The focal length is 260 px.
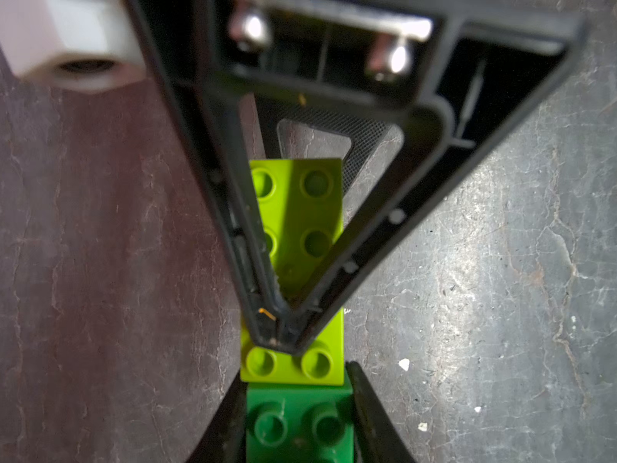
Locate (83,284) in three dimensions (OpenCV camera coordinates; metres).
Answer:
(-0.200, 0.044, 0.223)

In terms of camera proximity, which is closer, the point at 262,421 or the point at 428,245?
the point at 262,421

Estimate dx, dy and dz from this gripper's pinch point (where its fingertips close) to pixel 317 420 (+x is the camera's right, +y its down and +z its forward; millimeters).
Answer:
(6, 3, -17)

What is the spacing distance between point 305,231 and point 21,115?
1.011ft

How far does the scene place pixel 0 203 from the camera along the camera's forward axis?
225 mm

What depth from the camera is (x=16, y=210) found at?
0.224 m

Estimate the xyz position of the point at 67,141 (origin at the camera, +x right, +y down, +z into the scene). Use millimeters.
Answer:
(-214, -75, 221)

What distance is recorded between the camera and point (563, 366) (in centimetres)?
20.5

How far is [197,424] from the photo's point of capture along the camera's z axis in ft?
0.722

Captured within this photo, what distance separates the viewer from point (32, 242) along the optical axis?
224 mm

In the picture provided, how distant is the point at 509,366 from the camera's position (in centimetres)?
20.7

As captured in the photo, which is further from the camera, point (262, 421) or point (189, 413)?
point (189, 413)

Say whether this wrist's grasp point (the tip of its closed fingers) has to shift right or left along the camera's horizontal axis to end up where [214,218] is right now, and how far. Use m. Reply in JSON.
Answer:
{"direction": "left", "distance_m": 0.016}

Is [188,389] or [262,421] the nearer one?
[262,421]

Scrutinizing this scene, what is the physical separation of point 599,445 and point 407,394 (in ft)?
0.469

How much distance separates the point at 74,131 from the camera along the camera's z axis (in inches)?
8.67

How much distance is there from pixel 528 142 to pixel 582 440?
214 mm

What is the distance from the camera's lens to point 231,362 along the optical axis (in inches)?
8.57

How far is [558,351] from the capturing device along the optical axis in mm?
205

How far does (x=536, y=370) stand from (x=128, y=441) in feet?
1.118

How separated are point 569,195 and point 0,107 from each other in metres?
0.482

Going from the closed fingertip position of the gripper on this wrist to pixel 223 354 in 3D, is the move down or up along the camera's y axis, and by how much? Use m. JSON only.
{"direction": "down", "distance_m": 0.047}

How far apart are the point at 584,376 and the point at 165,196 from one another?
0.356m

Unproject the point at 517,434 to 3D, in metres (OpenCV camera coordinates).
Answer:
(0.160, 0.147, 0.208)

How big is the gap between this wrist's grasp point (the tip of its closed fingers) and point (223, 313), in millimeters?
140
